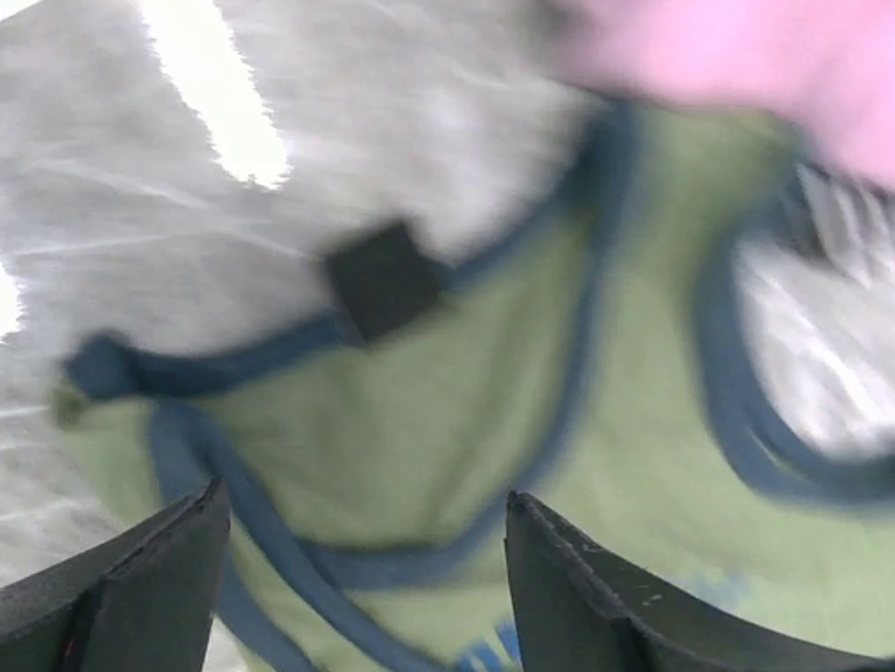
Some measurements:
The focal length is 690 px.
(1) remaining TCP advance to the cloth at (858, 69)?
(A) 0.282 metres
(B) 0.138 metres
(C) 0.198 metres
Solution: (B) 0.138 metres
(2) How far should you strafe to line up with the cloth at (858, 69)?
(A) 0.148 metres to the left
(B) 0.148 metres to the right
Solution: (B) 0.148 metres to the right
